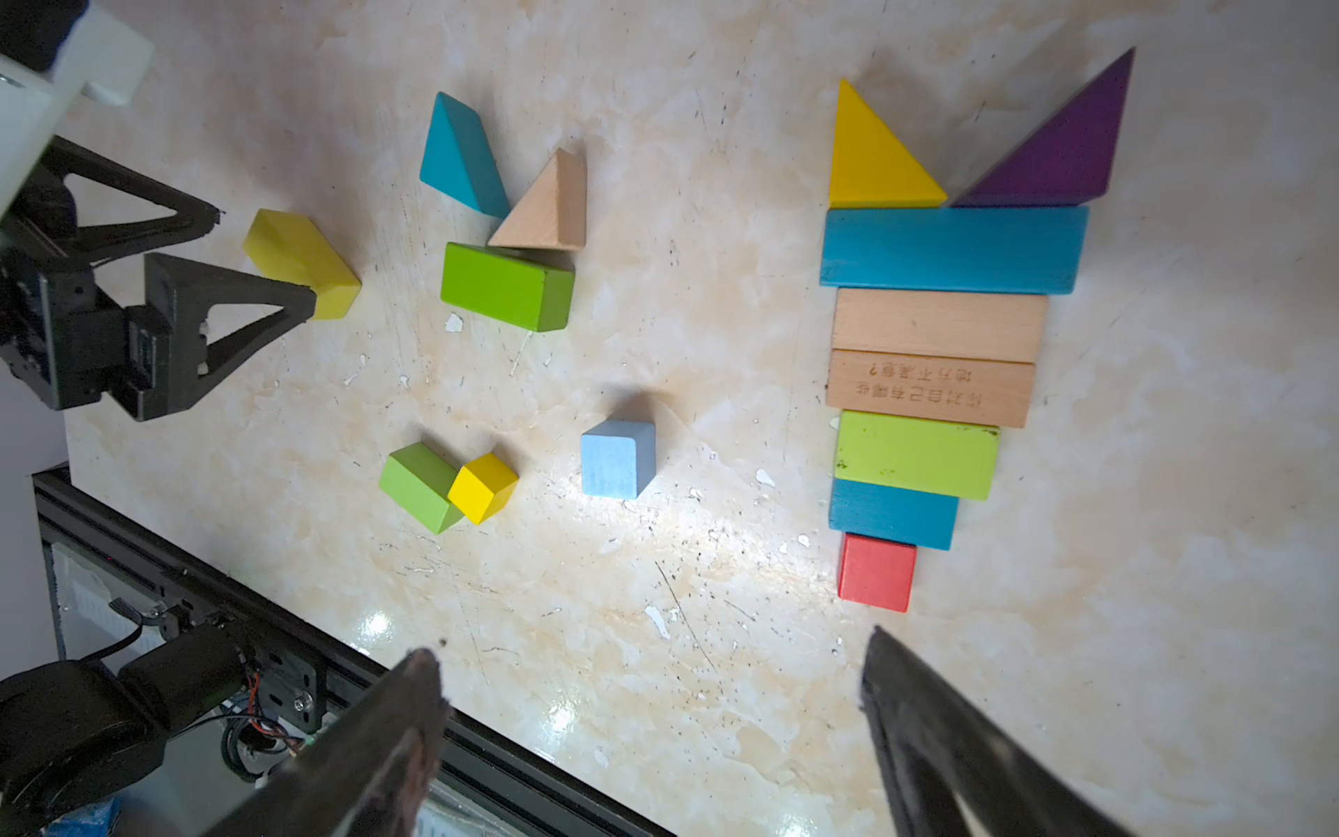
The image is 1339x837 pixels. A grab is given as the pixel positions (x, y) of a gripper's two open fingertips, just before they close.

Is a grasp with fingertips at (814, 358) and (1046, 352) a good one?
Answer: Yes

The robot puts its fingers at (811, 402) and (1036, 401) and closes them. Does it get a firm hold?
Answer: Yes

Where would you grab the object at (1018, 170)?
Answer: [[812, 361], [1041, 376]]

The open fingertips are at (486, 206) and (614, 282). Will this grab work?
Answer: No

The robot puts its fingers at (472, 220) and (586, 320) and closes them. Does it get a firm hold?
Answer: No

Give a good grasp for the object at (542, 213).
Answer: [[563, 339], [573, 146]]

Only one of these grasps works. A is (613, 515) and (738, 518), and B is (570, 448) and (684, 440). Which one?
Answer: B

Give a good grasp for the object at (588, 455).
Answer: [[575, 456], [682, 451]]

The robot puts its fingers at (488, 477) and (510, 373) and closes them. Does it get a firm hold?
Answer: No

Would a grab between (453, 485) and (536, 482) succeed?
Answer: No

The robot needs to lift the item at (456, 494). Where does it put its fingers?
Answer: [[464, 439], [521, 528]]

